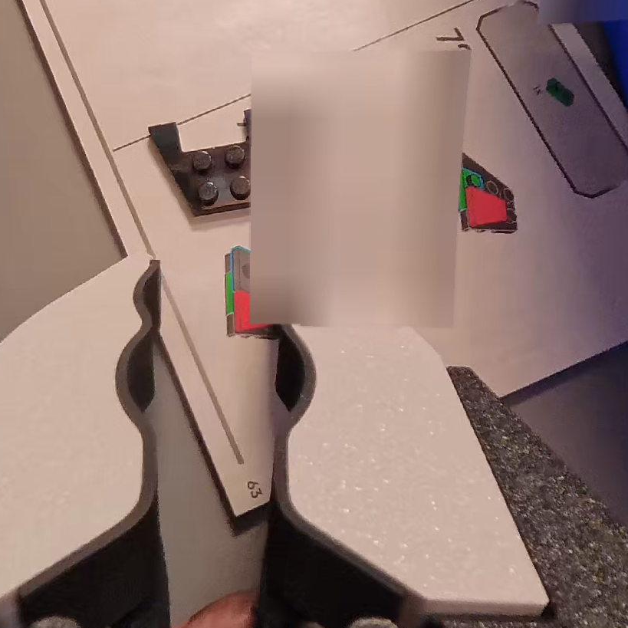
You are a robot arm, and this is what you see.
Q1. Which is farther away in this picture, the spot at pixel [602, 81] or the spot at pixel [180, 526]?
A1. the spot at pixel [602, 81]

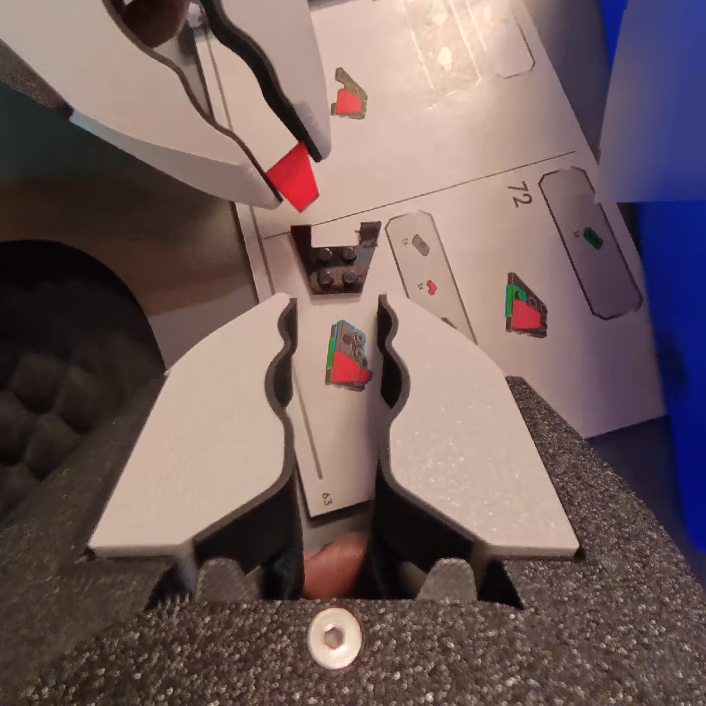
Q2. Which is farther away in this picture, the spot at pixel [602, 623] or the black plate located at [335, 262]?
A2. the black plate located at [335, 262]

